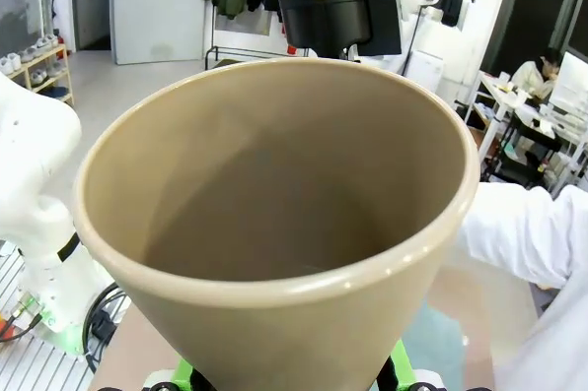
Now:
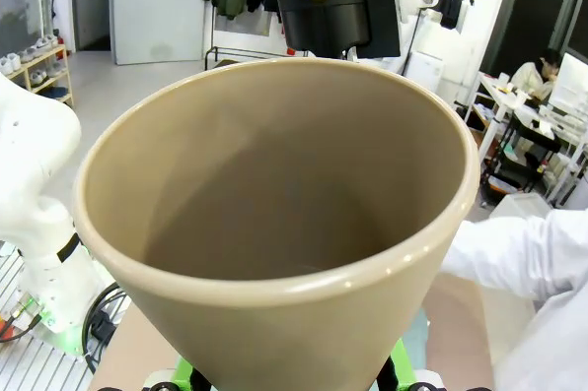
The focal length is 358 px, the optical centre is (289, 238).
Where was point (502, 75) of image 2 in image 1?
[503, 74]
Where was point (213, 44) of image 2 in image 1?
[213, 44]
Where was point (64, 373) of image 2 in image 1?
[65, 373]
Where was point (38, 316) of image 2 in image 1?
[39, 316]
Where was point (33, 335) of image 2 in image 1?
[33, 334]
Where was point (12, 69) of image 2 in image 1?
[12, 69]
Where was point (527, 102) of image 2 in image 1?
[527, 101]
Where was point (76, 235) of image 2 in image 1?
[76, 235]
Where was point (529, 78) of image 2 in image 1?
[529, 77]
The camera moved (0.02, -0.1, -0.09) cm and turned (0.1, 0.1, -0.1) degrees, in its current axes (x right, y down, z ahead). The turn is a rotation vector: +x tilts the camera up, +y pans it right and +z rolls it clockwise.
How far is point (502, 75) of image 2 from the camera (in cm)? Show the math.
Match in image 1: (503, 74)
Lens distortion: too large to triangulate
Estimated depth ≈ 237.1 cm
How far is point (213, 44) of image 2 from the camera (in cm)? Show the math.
Match in image 1: (213, 44)
Lens distortion: too large to triangulate
Estimated depth ≈ 340.5 cm
